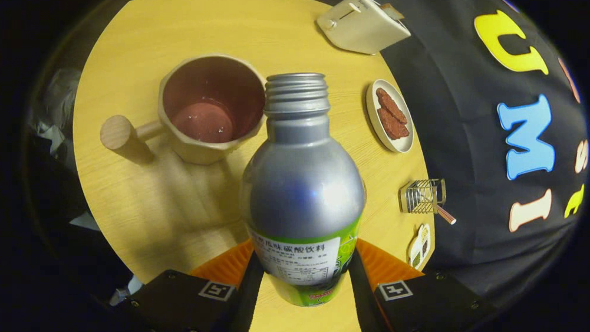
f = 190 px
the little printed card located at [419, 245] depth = 16 inches.
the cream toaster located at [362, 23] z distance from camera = 11 inches.
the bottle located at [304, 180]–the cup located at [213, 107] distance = 7 inches.
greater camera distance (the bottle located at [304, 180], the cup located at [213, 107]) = The cup.
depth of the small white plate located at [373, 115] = 14 inches.
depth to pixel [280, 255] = 3 inches.
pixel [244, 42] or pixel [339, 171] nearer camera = Pixel [339, 171].
